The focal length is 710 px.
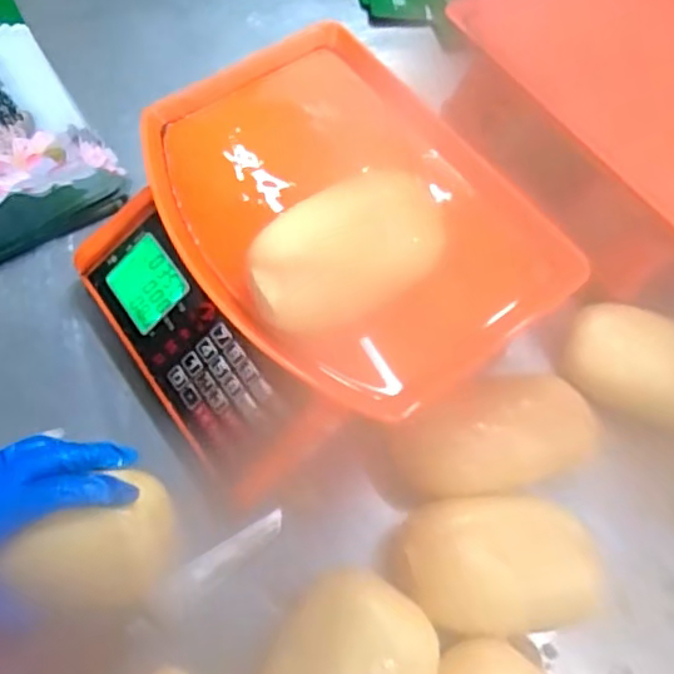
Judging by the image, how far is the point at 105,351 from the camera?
1.852 feet

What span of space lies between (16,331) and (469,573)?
37.4 cm

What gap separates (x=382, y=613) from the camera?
0.444 meters

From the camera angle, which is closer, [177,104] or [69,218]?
[177,104]

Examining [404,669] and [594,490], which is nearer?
[404,669]

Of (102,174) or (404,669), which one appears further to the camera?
(102,174)

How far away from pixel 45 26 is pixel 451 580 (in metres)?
0.647

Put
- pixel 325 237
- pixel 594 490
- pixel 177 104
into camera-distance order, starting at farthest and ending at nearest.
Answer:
pixel 594 490, pixel 177 104, pixel 325 237

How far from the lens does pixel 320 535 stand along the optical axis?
51.7 cm

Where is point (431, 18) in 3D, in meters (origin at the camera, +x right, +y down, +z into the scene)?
(0.098, -0.338, 0.725)

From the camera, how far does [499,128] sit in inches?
21.83

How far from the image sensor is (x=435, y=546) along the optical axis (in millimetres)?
483

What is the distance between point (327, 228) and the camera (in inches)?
16.91

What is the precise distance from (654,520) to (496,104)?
319 mm

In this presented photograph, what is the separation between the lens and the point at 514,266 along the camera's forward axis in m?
0.490

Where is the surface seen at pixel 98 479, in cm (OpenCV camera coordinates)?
(-15.2, 8.7, 45.2)

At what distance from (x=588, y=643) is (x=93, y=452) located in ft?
1.161

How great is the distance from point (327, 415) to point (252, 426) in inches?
2.16

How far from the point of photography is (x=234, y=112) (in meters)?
0.527

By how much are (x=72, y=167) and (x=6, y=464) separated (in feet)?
0.879

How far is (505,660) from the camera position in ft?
1.541

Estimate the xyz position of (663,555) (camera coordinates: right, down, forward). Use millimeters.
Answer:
(219, 143, 550)

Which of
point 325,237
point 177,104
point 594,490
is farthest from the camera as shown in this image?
point 594,490
